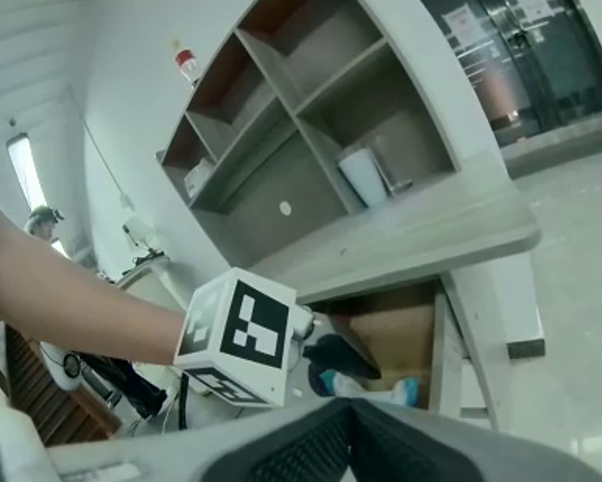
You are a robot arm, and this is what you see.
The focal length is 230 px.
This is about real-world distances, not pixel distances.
Going straight from pixel (428, 85) to pixel (434, 198) covers 321 mm.
Behind pixel (286, 418), at a greater camera distance, sits pixel (478, 339), by 141 mm.
As for pixel (297, 66) and pixel (434, 198), the farther away is pixel (297, 66).
Seen from the camera, pixel (414, 275) lies at a depth of 172 mm.
Looking through the camera, pixel (180, 269) is about 1655 mm away.
The 3D distance between pixel (478, 339) and pixel (297, 66) comes to 726 mm.
From the lens, pixel (428, 85) is about 433 mm away.
